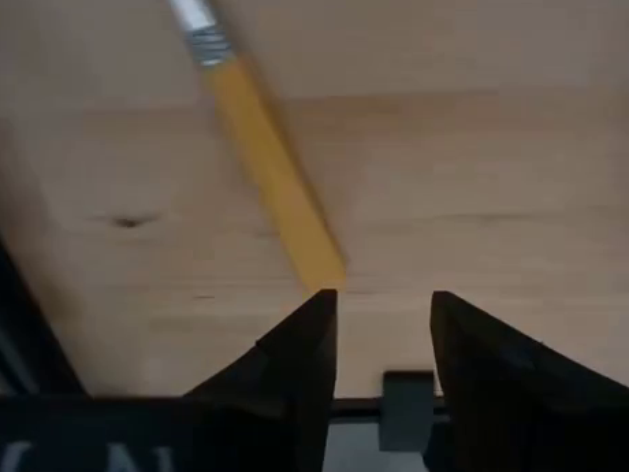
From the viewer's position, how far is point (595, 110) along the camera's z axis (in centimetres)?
14.6

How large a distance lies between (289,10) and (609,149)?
0.403 ft

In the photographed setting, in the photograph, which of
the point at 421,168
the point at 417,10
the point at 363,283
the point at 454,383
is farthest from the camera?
the point at 363,283

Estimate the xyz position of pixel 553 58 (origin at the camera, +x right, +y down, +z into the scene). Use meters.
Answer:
(0.078, -0.058, 0.138)

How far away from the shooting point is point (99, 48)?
0.148 m

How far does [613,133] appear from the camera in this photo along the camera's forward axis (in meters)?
0.150

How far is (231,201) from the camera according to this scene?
17.5cm

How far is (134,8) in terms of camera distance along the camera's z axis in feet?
0.460

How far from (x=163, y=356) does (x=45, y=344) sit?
0.054 m

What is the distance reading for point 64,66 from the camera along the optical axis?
152 millimetres

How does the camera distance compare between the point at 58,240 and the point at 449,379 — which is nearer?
the point at 449,379

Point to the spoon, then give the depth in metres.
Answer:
(267,171), 0.160 metres

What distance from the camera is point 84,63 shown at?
15.1 centimetres

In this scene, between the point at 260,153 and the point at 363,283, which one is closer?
the point at 260,153

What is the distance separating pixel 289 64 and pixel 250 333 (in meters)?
0.125

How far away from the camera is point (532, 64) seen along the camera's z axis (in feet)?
0.458

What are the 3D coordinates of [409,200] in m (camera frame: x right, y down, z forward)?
(0.037, -0.014, 0.169)

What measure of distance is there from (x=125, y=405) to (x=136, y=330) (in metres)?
0.194
